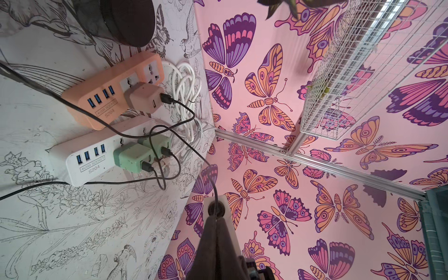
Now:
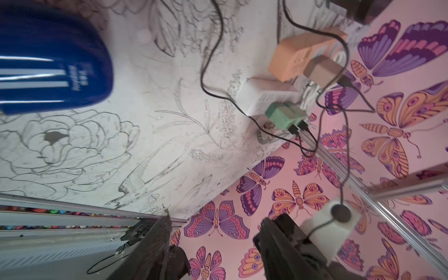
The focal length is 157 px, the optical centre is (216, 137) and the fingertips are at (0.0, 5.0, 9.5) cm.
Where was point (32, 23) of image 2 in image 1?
out of view
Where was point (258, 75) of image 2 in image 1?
[66, 136]
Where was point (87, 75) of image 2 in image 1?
out of view
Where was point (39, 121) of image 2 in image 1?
out of view
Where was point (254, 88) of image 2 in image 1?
[58, 157]
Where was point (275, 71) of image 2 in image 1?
[83, 124]
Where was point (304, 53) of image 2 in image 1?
[99, 94]
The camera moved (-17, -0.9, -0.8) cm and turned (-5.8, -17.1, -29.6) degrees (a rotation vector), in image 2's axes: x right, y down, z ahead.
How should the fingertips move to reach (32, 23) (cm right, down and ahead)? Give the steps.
Match in image 1: out of view, so can't triangulate
Estimated depth ≈ 7.4 cm
Right of the camera ≈ -8.7 cm
Down from the camera ≈ -5.0 cm
Offset = (right, down, depth) - fingertips = (-8.7, -5.0, 7.4) - (0.0, 5.0, 9.5) = (-8.7, -10.0, -2.1) cm
Between the fingers? no
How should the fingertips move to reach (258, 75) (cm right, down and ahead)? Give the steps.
Match in image 1: (66, 136)
Lens distortion: small
With the camera's turn undone = (66, 136) rotated by (5.8, 17.1, 29.6) degrees = (153, 71)
Disparity in x = 153 - 258 = -105 px
Pixels from centre = 153 - 216 = -63 px
Depth = (focal length * move right - pixels from centre * move ahead) / disparity = (157 * (-17) - (-63) * (-0.8)) / (-105) = (-2669 - 50.4) / (-105) = -2719.4 / (-105) = 25.9 cm
Right of the camera ≈ 7.0 cm
Down from the camera ≈ -9.6 cm
Offset = (right, down, depth) - fingertips = (7.0, -9.6, 25.9) - (0.0, 5.0, 9.5) = (7.0, -14.6, 16.4) cm
Between the fingers? no
